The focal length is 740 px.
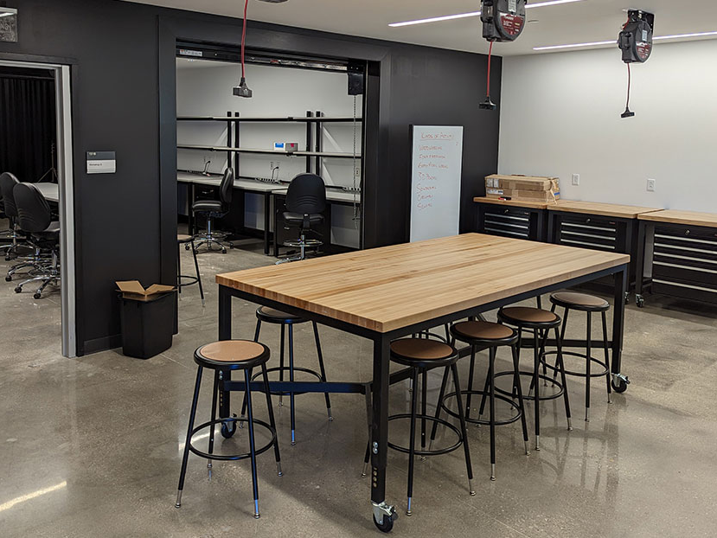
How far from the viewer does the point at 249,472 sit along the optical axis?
3.39 metres

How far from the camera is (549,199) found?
7631 millimetres

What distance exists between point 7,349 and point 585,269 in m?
3.87

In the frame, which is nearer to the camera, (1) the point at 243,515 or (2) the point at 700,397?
(1) the point at 243,515

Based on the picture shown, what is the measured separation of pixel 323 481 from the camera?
3.32 m

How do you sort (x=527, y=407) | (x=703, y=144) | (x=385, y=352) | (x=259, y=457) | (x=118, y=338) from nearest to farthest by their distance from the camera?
(x=385, y=352)
(x=259, y=457)
(x=527, y=407)
(x=118, y=338)
(x=703, y=144)

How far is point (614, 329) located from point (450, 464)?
163 cm

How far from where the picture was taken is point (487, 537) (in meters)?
2.89

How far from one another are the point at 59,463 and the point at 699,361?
4.17m

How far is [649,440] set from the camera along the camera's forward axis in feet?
12.7

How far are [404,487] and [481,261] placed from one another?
142cm

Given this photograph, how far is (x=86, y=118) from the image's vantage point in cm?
485

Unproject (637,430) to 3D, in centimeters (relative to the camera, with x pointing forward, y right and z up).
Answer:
(400, 148, -86)

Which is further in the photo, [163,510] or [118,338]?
[118,338]

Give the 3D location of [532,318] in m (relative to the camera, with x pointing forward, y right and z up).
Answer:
(3.96, 0.92, -0.26)

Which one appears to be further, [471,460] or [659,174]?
[659,174]

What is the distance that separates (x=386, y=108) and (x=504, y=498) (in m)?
4.61

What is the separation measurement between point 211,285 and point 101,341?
7.26ft

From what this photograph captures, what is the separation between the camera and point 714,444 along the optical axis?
3850 mm

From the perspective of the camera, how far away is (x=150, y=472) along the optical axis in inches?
131

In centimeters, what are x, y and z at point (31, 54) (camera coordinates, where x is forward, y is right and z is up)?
(453, -202, 133)

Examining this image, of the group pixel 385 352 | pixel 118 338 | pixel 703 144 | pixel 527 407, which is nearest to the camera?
pixel 385 352

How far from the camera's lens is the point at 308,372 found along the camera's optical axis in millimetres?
4309
